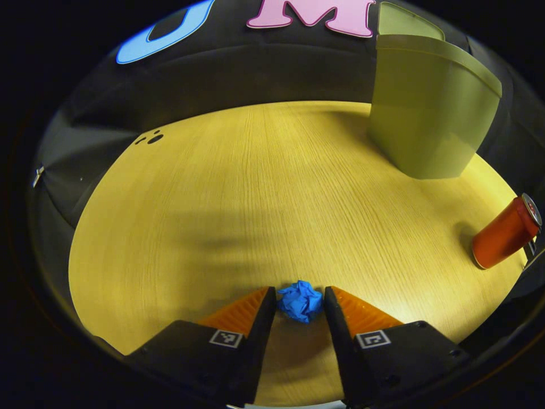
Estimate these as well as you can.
Query: Tell which is farther away: the pale green plastic garbage bin at (428, 113) or point (209, 331).
Result: The pale green plastic garbage bin at (428, 113)
Query: I want to know how far the pale wood-grain counter at (252, 192) is from the pale green plastic garbage bin at (428, 113). Answer in metres.
Result: 0.280 m
Query: Tell me which of the pale wood-grain counter at (252, 192) and point (176, 129) is more distant from the lens.
Result: Point (176, 129)
Query: Which one is farther, camera-wise: point (408, 229) or point (271, 167)?
Result: Point (271, 167)
Query: Which lies at the greater depth: point (275, 84) or point (194, 238)?
Result: Point (275, 84)
Query: Under 0.23 m from the camera, point (252, 273)?
Result: Yes
